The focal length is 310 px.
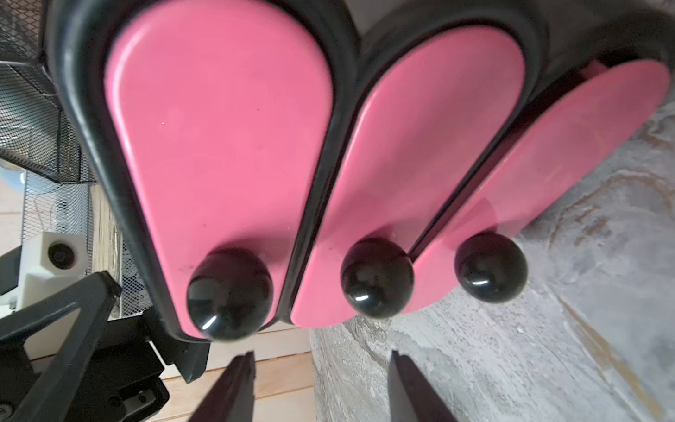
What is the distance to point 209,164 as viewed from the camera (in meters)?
0.079

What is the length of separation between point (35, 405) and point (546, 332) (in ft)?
0.797

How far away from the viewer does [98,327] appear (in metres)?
0.146

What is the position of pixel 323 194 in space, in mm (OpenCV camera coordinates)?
(-5, -6, 105)

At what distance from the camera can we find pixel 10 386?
0.139m

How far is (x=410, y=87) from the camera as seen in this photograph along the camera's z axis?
0.253 feet

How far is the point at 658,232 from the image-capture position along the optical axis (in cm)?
12.3

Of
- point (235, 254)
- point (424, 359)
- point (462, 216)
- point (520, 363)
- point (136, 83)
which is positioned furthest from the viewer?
point (424, 359)

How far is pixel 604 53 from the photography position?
9.3 cm

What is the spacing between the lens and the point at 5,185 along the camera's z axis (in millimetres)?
538

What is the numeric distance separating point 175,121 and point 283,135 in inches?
0.98

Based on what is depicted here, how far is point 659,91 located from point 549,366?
128 millimetres

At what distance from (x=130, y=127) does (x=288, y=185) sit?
0.043 metres

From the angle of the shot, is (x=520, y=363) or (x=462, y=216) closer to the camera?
(x=462, y=216)

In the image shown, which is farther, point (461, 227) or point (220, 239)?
point (461, 227)

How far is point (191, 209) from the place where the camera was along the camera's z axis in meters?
0.091

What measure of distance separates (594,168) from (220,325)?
165 millimetres

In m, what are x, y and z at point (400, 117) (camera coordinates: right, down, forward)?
(0.017, -0.024, 0.084)

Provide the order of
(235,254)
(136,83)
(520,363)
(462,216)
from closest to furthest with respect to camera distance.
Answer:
(136,83)
(235,254)
(462,216)
(520,363)

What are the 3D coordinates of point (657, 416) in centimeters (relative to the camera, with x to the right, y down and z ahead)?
(12.3, 7.3, 12.9)

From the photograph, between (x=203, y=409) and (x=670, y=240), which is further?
(x=670, y=240)

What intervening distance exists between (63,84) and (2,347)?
0.160 meters

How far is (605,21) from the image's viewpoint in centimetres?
9.0
